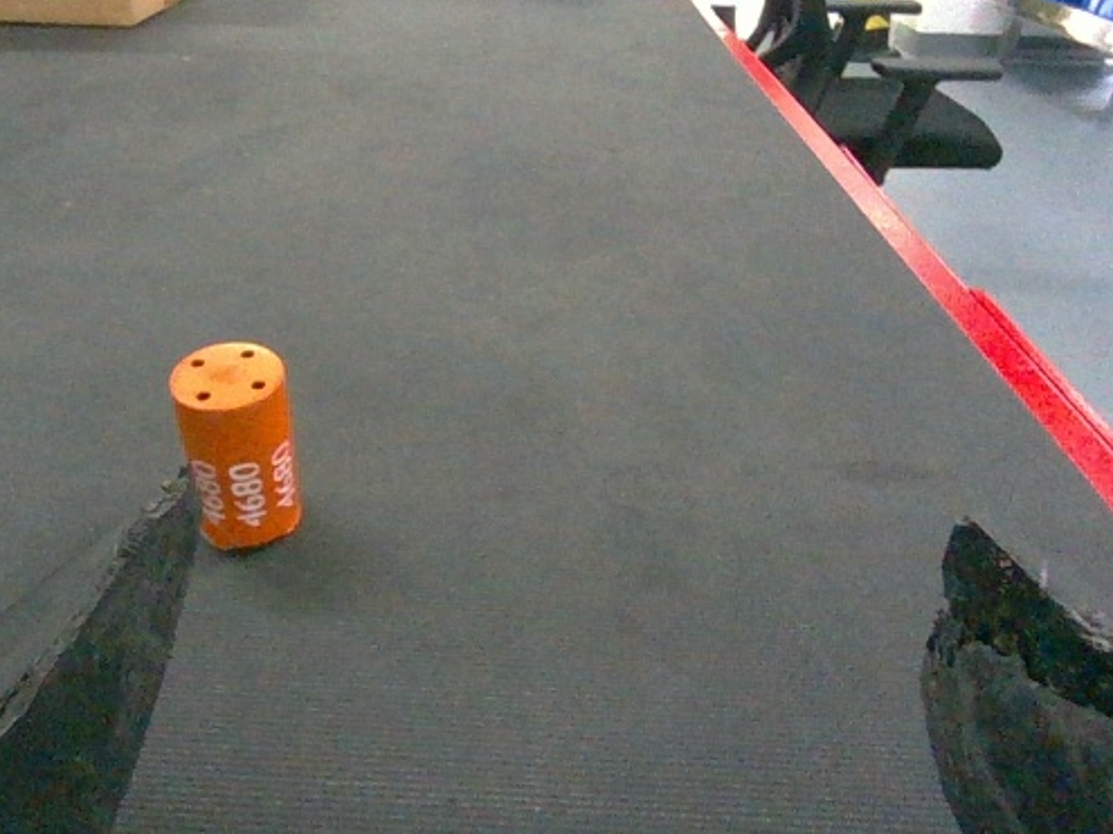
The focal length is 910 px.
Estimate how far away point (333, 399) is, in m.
0.48
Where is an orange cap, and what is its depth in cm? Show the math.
Position in the image: (237, 443)
Edge pixels: (219, 342), (265, 544)
Size in the image = sqrt((265 - 219)^2 + (544 - 342)^2) = 207 px
Real size ≈ 8.7 cm
Depth = focal length * real size / size in the image = 910 * 8.7 / 207 = 38.2 cm
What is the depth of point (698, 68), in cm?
104.2
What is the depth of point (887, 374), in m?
0.51
